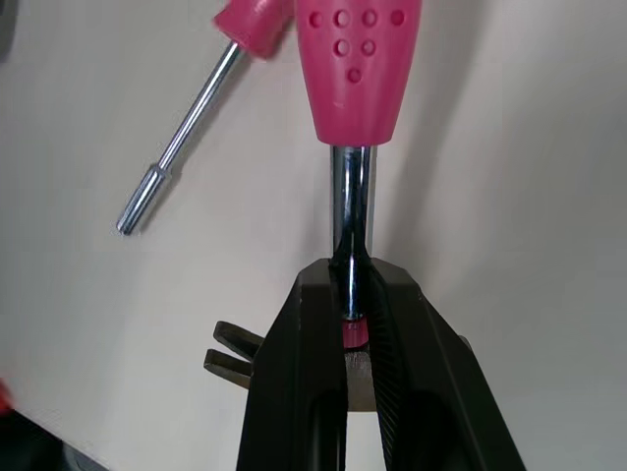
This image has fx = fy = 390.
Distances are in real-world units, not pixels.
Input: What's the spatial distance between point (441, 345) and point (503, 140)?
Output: About 7.7 centimeters
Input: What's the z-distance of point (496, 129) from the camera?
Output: About 11.5 centimeters
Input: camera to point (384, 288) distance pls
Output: About 7.7 centimeters
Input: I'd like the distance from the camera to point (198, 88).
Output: About 14.4 centimeters
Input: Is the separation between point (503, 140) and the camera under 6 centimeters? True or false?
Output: False
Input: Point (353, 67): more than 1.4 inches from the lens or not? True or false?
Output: True
